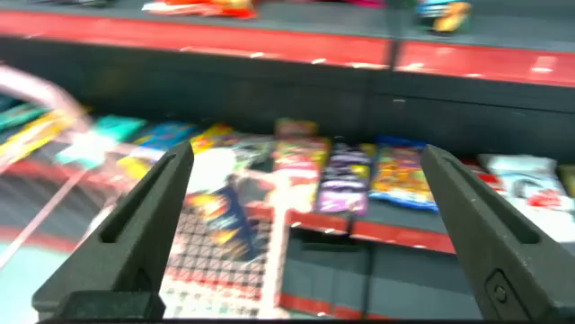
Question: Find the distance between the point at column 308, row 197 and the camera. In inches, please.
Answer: 28.4

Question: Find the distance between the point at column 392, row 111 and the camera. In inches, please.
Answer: 31.6

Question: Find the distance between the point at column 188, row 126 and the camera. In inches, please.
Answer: 36.6

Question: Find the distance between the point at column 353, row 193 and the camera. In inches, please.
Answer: 28.4

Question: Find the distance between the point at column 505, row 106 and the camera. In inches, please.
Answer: 28.8

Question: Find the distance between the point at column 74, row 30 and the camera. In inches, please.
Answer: 20.7

